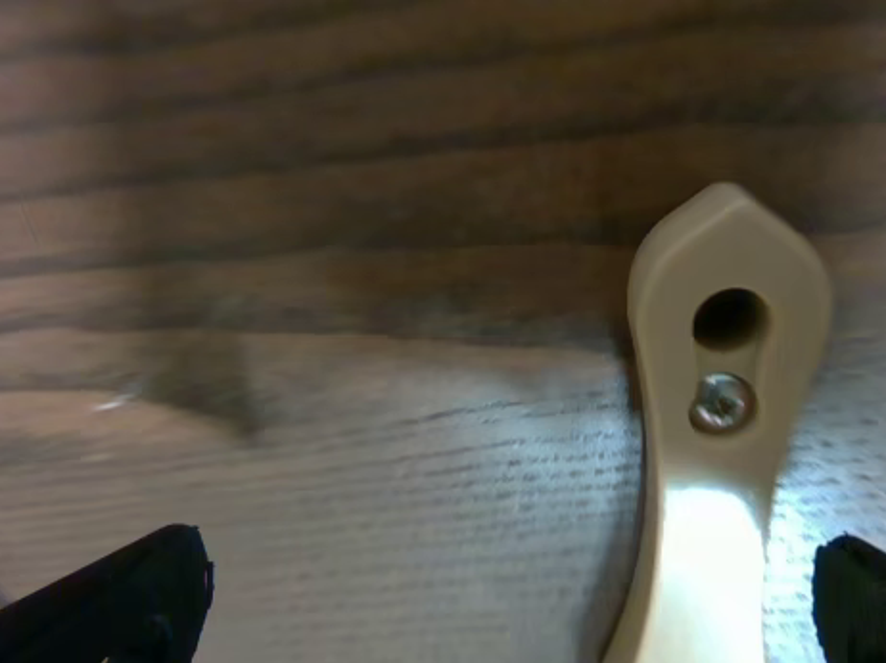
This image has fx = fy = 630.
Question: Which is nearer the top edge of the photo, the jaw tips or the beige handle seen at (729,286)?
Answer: The beige handle seen at (729,286).

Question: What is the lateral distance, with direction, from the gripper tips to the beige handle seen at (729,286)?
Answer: 2.9 cm to the right.

